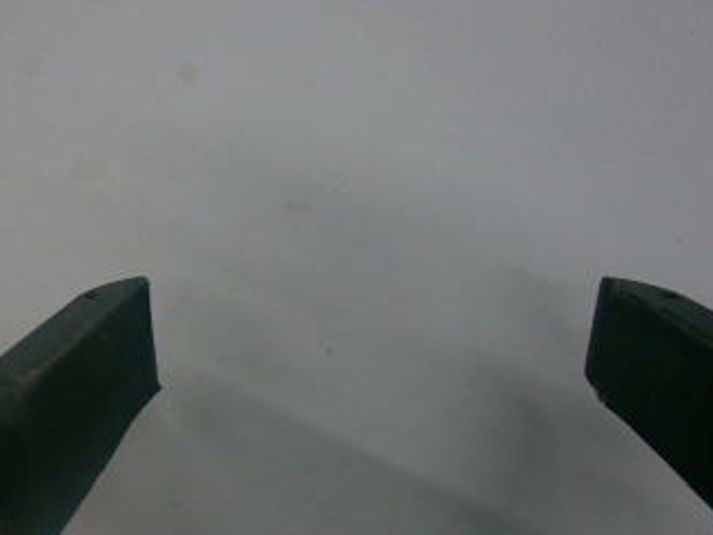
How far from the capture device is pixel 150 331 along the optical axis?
0.08 metres

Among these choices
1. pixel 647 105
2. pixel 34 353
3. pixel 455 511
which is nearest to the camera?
pixel 34 353

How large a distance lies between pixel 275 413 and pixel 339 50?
112mm

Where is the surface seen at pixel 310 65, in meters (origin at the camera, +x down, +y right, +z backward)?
(-0.063, -0.014, -0.149)

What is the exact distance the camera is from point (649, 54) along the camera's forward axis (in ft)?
0.54

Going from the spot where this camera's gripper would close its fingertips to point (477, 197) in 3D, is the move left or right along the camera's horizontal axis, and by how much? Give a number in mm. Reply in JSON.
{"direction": "right", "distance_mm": 32}

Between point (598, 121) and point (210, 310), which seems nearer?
point (210, 310)

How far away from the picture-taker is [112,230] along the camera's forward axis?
0.12 m

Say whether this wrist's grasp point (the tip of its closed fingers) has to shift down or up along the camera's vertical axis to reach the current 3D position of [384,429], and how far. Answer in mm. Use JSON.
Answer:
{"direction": "down", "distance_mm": 29}

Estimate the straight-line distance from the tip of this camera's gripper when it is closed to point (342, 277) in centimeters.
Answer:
1.1

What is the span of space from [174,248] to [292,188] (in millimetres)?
35

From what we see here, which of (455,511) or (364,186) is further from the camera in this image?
(364,186)

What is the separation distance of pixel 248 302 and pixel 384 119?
0.07 m

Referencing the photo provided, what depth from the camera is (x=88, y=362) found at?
65 millimetres

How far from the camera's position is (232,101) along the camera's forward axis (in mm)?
141

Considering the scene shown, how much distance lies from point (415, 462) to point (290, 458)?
0.03 meters

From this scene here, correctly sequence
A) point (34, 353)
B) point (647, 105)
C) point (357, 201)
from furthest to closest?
point (647, 105) → point (357, 201) → point (34, 353)

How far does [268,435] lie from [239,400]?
0.01 m

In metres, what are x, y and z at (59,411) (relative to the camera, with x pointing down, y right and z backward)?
(0.018, -0.038, -0.059)

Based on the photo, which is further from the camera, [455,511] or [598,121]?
[598,121]

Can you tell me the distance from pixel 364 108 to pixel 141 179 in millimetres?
67

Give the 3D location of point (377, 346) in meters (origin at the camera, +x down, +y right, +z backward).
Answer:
(0.019, 0.005, -0.116)

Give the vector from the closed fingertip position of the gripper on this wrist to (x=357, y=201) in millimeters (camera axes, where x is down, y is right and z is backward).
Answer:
(-24, -1, -18)

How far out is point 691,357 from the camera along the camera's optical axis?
7.1cm

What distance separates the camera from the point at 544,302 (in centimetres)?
12.4

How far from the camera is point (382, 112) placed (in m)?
0.14

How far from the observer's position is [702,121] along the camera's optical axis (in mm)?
154
